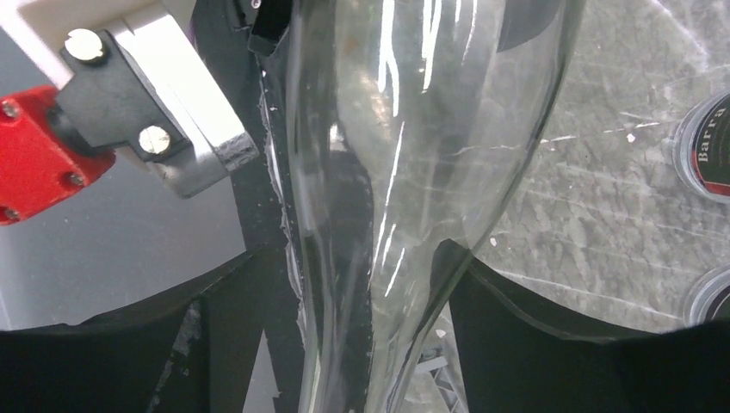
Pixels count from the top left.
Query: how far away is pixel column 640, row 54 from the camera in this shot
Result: Roughly 11.8 inches.
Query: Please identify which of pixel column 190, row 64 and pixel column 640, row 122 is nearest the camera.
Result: Pixel column 190, row 64.
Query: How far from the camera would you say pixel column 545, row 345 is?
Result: Roughly 2.5 inches.
